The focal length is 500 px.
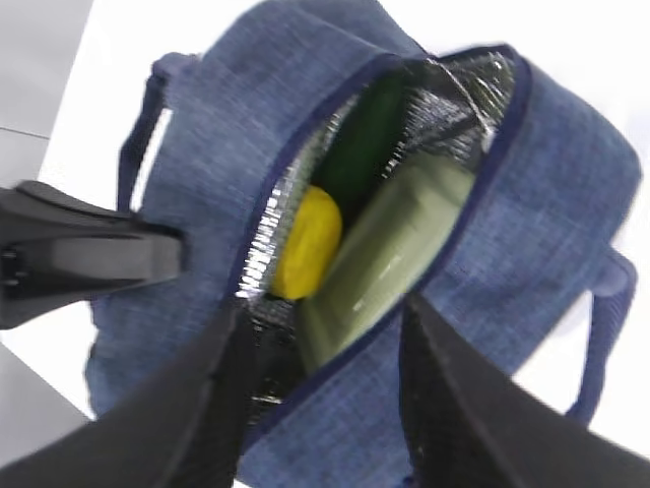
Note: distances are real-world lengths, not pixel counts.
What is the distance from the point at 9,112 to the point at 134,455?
2.210ft

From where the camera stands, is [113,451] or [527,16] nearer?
[113,451]

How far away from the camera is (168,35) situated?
498 millimetres

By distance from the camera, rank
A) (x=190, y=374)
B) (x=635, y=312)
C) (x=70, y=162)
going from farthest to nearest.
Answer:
1. (x=70, y=162)
2. (x=635, y=312)
3. (x=190, y=374)

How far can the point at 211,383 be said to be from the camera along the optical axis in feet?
0.272

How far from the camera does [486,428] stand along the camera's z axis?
69 mm

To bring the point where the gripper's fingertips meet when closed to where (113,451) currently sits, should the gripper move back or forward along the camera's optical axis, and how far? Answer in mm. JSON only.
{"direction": "back", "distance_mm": 58}

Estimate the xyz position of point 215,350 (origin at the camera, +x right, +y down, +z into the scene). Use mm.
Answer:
(-20, 23, 91)

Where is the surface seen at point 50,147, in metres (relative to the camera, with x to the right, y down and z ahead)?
(-0.326, -0.092, 0.592)

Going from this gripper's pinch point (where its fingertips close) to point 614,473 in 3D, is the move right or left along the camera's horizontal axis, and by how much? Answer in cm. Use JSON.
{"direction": "right", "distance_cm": 3.4}

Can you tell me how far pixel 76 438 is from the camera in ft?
0.218

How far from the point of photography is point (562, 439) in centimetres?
6.6

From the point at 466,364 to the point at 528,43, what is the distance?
0.299m

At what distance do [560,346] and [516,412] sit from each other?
263 millimetres

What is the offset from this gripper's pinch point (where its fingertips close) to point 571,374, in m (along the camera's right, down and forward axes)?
(0.148, 0.064, 0.180)

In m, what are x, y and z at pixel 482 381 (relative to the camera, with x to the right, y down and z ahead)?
(0.025, 0.025, 0.082)

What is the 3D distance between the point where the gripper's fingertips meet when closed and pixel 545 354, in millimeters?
238

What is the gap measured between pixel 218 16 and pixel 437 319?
43.5 cm

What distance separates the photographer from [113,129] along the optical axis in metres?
0.532

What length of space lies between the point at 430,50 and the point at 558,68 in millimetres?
89

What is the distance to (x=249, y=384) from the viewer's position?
11.6 centimetres

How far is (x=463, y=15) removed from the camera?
351 mm

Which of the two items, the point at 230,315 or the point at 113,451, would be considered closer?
the point at 113,451

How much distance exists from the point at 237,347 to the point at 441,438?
0.043 m

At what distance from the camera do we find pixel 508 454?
2.43 inches

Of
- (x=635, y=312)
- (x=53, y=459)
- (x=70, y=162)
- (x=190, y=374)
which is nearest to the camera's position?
(x=53, y=459)

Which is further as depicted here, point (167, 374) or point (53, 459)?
point (167, 374)
